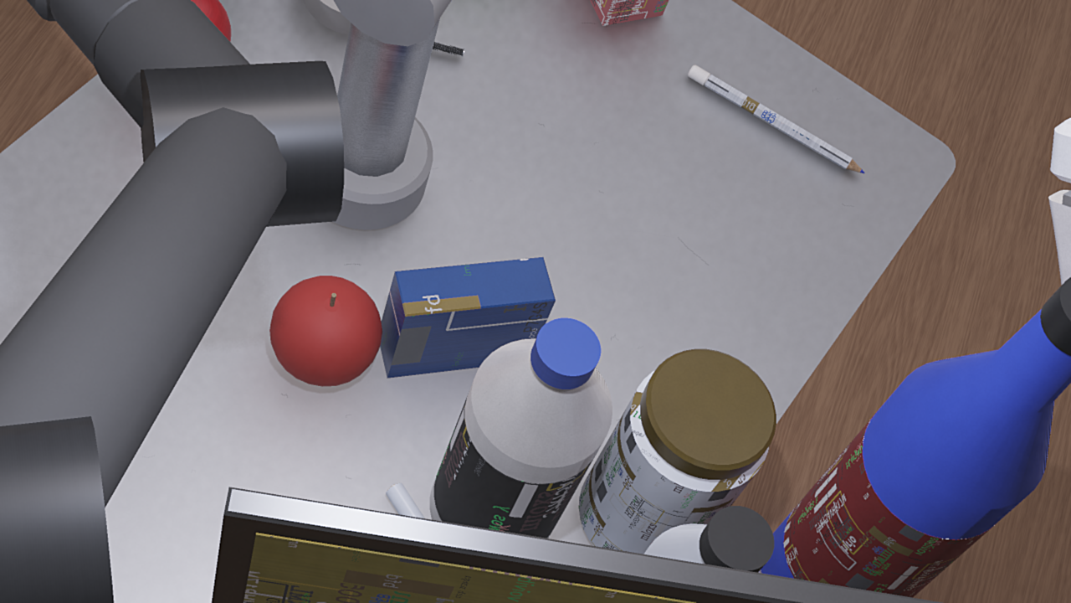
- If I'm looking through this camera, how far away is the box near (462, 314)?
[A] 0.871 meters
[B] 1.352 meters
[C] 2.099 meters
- [A] 0.871 meters
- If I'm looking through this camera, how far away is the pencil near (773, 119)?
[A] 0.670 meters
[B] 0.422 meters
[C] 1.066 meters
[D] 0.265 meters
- [C] 1.066 meters
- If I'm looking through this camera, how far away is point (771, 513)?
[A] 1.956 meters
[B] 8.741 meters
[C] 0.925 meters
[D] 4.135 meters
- [C] 0.925 meters
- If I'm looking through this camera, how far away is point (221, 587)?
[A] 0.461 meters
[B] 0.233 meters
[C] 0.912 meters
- [A] 0.461 meters
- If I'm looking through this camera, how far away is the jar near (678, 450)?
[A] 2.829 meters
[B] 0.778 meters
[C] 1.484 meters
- [B] 0.778 meters
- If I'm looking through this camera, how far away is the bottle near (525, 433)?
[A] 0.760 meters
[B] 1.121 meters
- [A] 0.760 meters
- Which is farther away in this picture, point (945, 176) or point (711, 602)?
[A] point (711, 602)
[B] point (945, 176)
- [B] point (945, 176)
